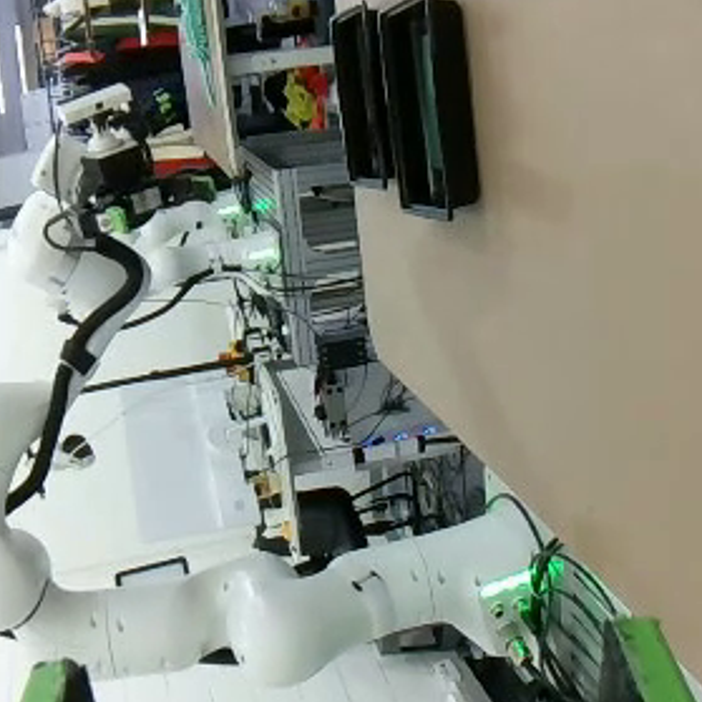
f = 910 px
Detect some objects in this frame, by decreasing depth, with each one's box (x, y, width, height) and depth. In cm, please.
black chair: [297, 488, 70, 86]; 345.9 cm
black plastic tray: [332, 5, 61, 184]; 88.8 cm

